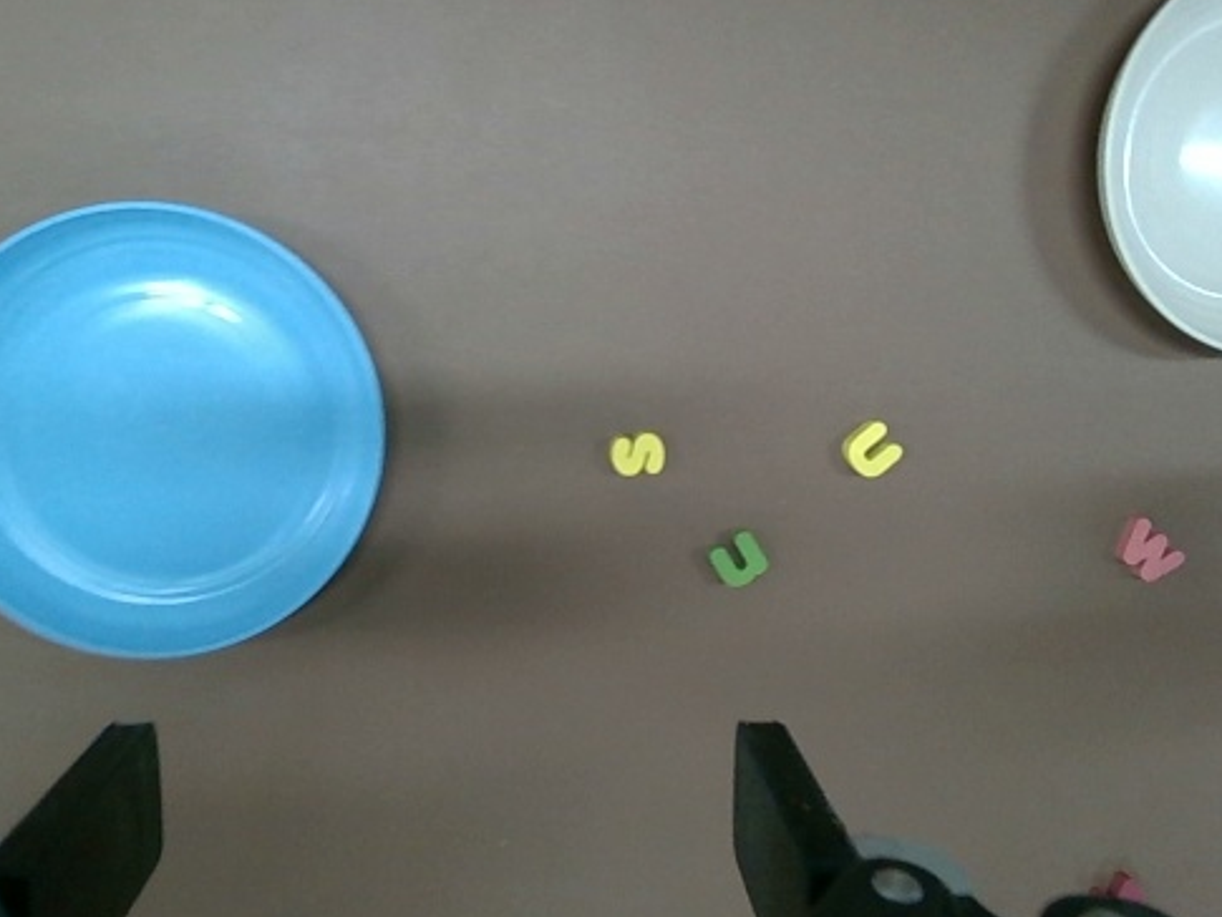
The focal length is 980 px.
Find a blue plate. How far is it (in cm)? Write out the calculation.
Position in the image: (142, 427)
Edges: (143, 202), (143, 656)
Span in pixels = 656 − 202 = 454 px
Actual span ≈ 19.8 cm
Depth = focal length × actual span / span in pixels = 980 × 19.8 / 454 = 42.7 cm
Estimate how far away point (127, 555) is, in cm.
43.6
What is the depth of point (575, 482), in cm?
46.5
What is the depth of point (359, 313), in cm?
44.3
